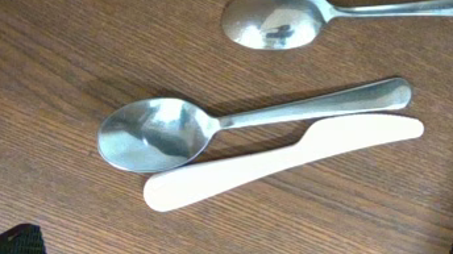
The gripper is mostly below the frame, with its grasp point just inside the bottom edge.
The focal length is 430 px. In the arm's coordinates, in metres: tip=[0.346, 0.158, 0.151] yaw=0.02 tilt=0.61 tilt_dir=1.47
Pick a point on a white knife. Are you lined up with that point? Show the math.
White knife: at (178, 187)
Spot straight below the gripper: (228, 192)
Offset right in the picture ~ -0.029 m
Offset up in the picture ~ 0.003 m
Picture right, in the arm's axes = (cos(yaw), sin(yaw)) = (cos(0.02), sin(0.02)) = (1.000, 0.020)
Picture up, in the arm's axes = (-sin(yaw), cos(yaw)) = (-0.020, 1.000)
Move = offset right * picture right + offset up * picture up = -0.029 * (1.000, 0.020) + 0.003 * (-0.020, 1.000) = (-0.029, 0.002) m
Goal = tip + move = (0.346, 0.158) + (-0.029, 0.002) = (0.317, 0.160) m
Length of the move = sqrt((-0.029)**2 + 0.002**2) = 0.029 m
Lined up (within 0.02 m)? 0.029 >= 0.02, so no
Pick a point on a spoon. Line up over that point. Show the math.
Spoon: at (278, 16)
Spot straight below the gripper: (228, 192)
Offset right in the picture ~ 0.029 m
Offset up in the picture ~ 0.107 m
Picture right, in the arm's axes = (cos(yaw), sin(yaw)) = (cos(0.02), sin(0.02)) = (1.000, 0.020)
Picture up, in the arm's axes = (-sin(yaw), cos(yaw)) = (-0.020, 1.000)
Move = offset right * picture right + offset up * picture up = 0.029 * (1.000, 0.020) + 0.107 * (-0.020, 1.000) = (0.027, 0.108) m
Goal = tip + move = (0.346, 0.158) + (0.027, 0.108) = (0.373, 0.266) m
Length of the move = sqrt(0.027**2 + 0.108**2) = 0.111 m
Lined up already (within 0.02 m)? 0.111 >= 0.02, so no
